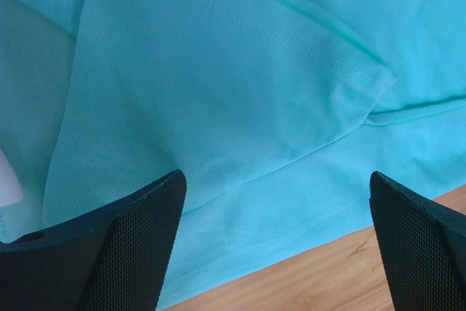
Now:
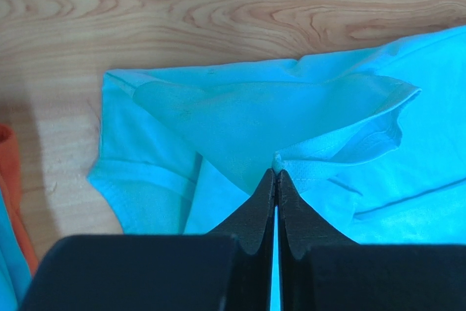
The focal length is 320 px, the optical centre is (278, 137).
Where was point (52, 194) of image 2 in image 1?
out of view
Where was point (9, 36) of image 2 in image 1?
out of view
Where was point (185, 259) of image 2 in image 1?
on the gripper
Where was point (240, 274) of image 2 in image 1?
on the gripper
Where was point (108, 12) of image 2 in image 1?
out of view
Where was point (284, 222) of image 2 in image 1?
on the gripper
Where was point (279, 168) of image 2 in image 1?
moved
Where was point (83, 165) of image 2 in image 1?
out of view
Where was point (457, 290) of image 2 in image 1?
on the gripper
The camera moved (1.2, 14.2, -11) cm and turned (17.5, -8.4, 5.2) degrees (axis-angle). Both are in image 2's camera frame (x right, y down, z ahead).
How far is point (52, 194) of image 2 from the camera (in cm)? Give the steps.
Same point in image 1: out of view, so can't triangulate
Estimated depth ~ 23.5 cm
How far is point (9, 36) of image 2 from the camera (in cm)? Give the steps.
Same point in image 1: out of view, so can't triangulate
Estimated depth ~ 21.6 cm
